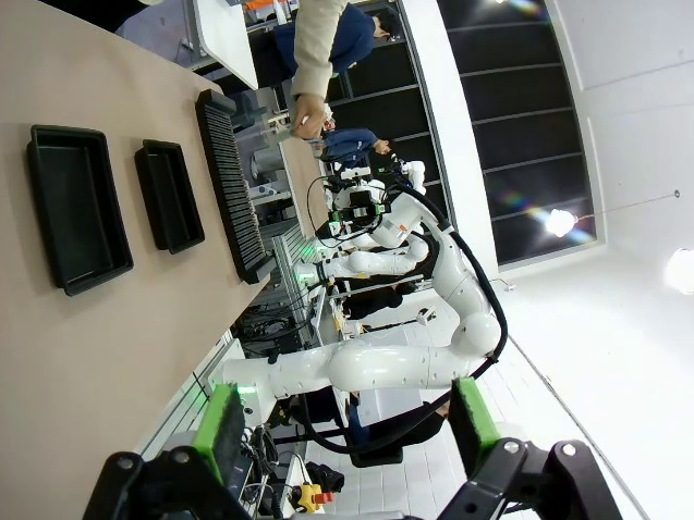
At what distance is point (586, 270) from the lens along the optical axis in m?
4.426

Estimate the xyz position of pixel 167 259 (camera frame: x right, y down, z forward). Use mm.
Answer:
(-301, -2, 613)

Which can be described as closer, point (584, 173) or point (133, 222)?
point (133, 222)

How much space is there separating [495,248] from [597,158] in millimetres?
1932

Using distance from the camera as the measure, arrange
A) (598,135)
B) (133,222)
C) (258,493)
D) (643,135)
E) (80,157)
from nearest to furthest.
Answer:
(80,157), (133,222), (258,493), (643,135), (598,135)

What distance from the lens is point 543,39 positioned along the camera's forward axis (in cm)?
436.9

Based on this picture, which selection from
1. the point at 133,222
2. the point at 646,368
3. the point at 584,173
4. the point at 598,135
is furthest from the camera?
the point at 584,173

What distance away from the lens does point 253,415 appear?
0.982m

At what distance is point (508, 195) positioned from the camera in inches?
194.79

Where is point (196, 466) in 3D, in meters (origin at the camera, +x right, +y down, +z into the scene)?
(-0.042, 0.057, 0.093)

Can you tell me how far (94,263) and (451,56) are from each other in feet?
16.998

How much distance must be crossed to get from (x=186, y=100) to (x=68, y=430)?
2.389 ft

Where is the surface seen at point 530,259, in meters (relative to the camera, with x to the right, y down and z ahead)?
(2.569, -0.014, 5.128)

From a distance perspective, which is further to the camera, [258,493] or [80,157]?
[258,493]

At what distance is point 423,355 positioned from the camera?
944 millimetres

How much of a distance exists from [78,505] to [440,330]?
4.113 m

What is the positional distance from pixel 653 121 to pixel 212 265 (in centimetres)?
455.5

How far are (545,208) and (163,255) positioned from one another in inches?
210.90

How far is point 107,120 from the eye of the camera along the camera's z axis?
48.4cm

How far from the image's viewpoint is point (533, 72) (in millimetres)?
4513

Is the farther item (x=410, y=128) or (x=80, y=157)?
(x=410, y=128)

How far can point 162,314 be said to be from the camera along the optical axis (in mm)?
562

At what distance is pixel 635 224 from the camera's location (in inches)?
154.38
